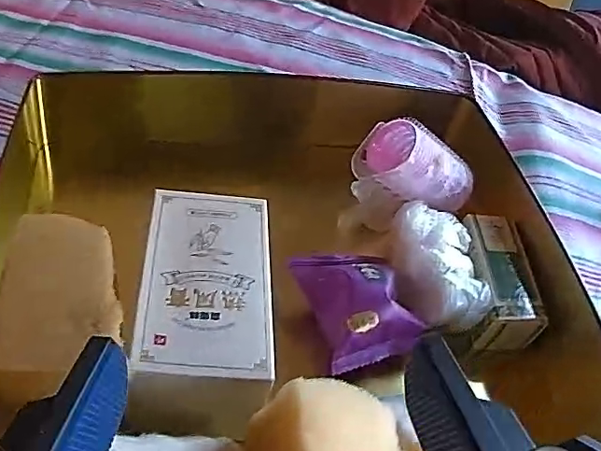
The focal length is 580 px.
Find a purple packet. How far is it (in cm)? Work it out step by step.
Position in the image: (353, 313)
Endpoints: (342, 253), (379, 363)
Span in the image = √((379 − 342)² + (363 − 253)²) = 116 px
Actual span ≈ 5.4 cm
Depth = focal length × actual span / span in the image = 580 × 5.4 / 116 = 27.0 cm
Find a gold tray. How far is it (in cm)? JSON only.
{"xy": [568, 284], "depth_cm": 25.8}
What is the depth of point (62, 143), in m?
0.333
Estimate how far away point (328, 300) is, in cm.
26.1
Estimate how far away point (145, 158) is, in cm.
34.1
